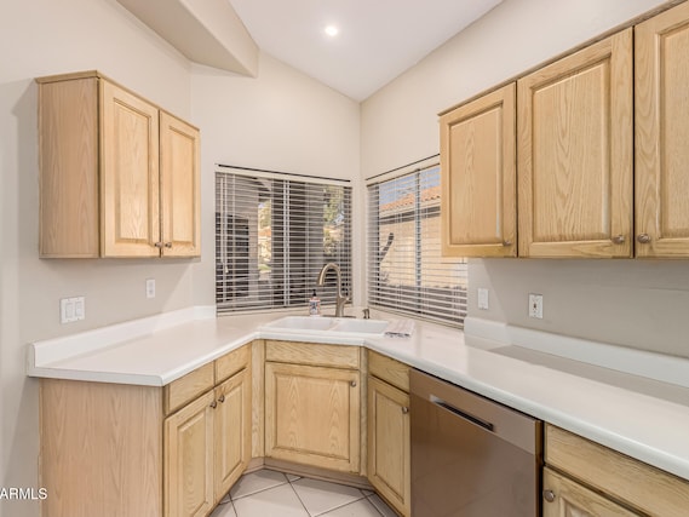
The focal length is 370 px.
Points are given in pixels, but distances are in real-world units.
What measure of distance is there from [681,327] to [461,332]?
111 centimetres

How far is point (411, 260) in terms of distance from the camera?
9.43ft

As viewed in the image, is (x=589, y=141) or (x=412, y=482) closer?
(x=589, y=141)

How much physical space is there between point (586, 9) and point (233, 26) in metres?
2.09

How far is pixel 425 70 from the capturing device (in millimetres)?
2581

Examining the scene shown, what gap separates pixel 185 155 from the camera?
228 centimetres

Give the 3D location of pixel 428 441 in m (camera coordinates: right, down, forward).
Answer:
(0.37, 0.80, 1.63)

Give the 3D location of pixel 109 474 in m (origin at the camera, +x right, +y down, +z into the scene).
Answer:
(-0.97, 0.89, 1.56)

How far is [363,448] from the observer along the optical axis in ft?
7.02

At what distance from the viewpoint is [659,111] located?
3.63 ft

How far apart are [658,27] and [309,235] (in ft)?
8.28

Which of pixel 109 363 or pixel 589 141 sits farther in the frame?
pixel 109 363

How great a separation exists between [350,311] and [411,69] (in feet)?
6.41

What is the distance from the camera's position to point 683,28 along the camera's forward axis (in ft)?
3.46

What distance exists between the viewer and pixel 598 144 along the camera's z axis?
127 cm

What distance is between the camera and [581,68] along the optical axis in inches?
51.7

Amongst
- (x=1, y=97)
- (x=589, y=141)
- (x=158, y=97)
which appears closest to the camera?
(x=589, y=141)

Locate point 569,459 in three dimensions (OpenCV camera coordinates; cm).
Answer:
(67, 59, 110)

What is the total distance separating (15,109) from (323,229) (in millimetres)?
2127

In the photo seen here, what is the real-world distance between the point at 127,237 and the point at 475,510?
6.15 ft

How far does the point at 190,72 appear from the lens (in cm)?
277

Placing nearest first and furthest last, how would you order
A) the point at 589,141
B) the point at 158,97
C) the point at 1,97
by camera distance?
the point at 589,141, the point at 1,97, the point at 158,97

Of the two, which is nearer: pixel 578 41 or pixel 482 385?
pixel 482 385
